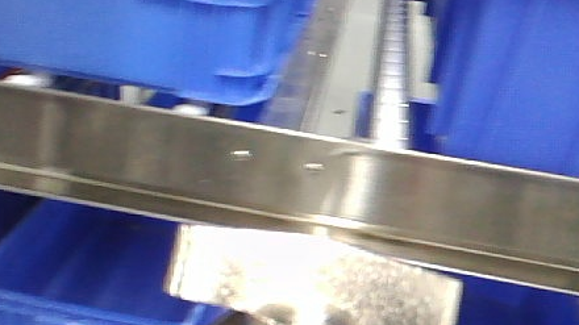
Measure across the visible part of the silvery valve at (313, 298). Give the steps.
True span ≈ 4.9 cm
Edge pixels: (167, 285), (457, 312)
Span in the image = √((457 - 167)² + (312 - 285)²) = 291 px
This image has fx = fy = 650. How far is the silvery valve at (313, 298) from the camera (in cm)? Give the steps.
Distance from the camera = focal length × true span / span in the image = 650 × 4.9 / 291 = 10.9 cm
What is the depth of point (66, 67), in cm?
55.7
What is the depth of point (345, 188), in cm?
50.5
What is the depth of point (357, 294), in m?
0.107
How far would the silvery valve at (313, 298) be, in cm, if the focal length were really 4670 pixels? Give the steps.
Distance from the camera = focal length × true span / span in the image = 4670 × 4.9 / 291 = 78.6 cm
